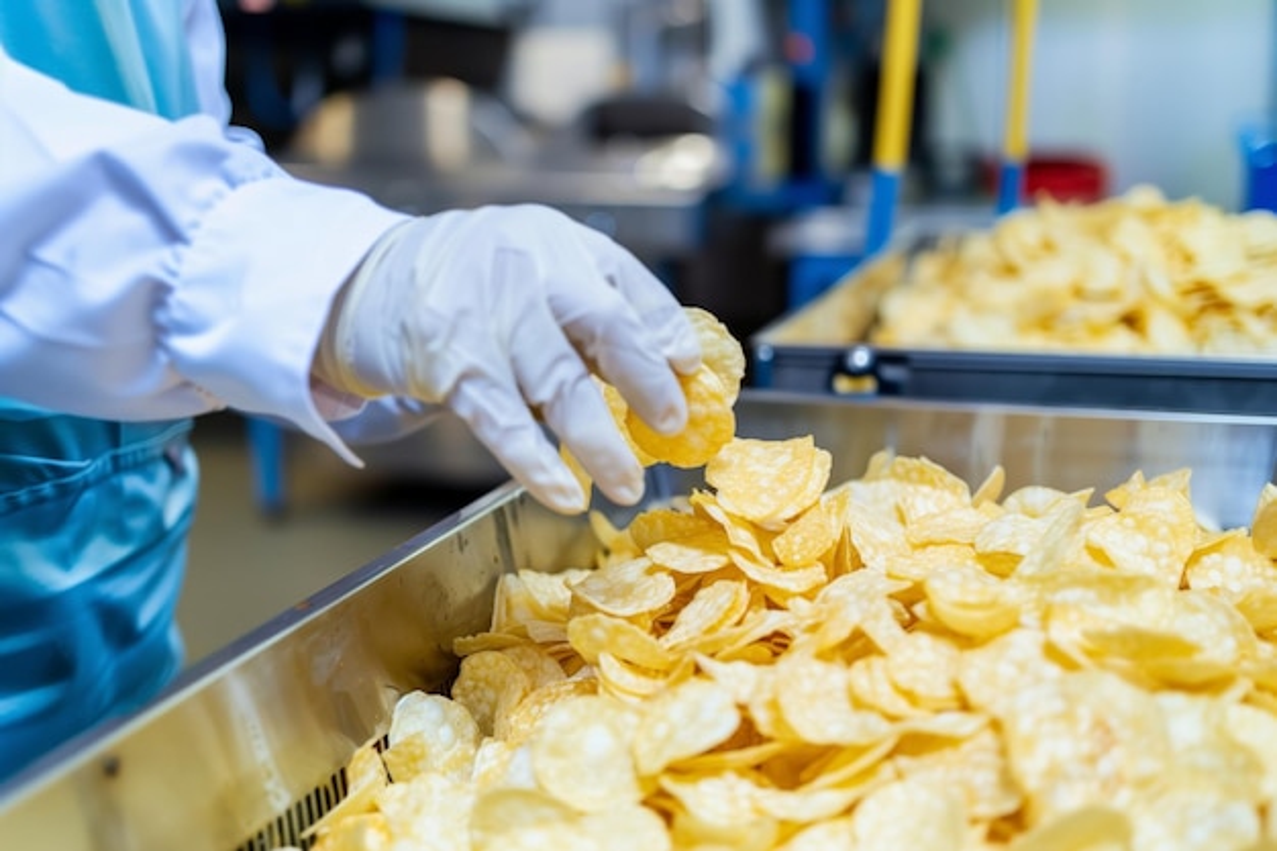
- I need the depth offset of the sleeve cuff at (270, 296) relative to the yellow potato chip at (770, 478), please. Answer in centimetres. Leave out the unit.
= -11.9
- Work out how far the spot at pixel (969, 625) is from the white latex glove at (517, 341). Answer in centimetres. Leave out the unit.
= 21.9
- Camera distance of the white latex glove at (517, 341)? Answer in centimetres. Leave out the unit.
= 76.3
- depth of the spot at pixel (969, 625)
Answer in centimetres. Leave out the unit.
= 75.0
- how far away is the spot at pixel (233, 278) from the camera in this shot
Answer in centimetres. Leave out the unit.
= 75.9
